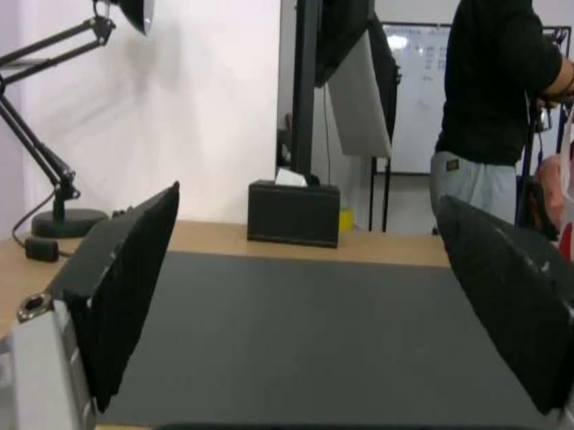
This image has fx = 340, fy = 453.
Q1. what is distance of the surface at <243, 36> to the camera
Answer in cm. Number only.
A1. 84.7

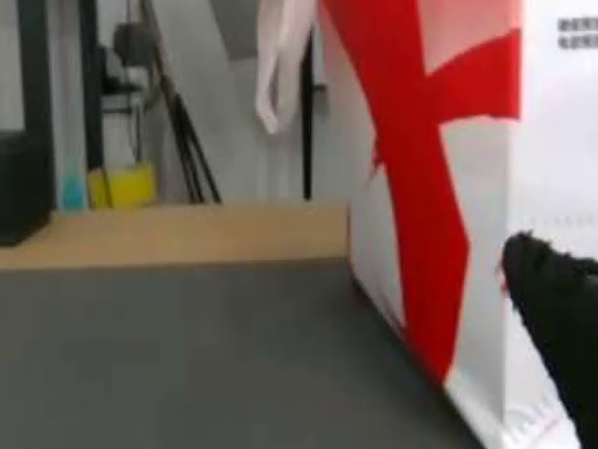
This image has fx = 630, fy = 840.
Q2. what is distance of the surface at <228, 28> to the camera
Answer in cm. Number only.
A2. 213.0

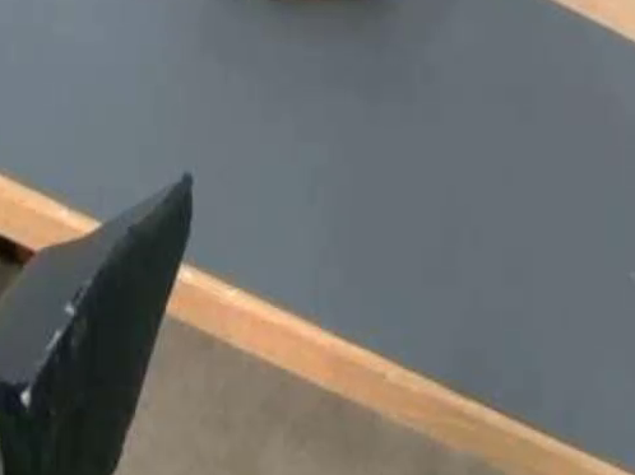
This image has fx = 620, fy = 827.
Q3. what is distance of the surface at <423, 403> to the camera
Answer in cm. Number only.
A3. 27.7

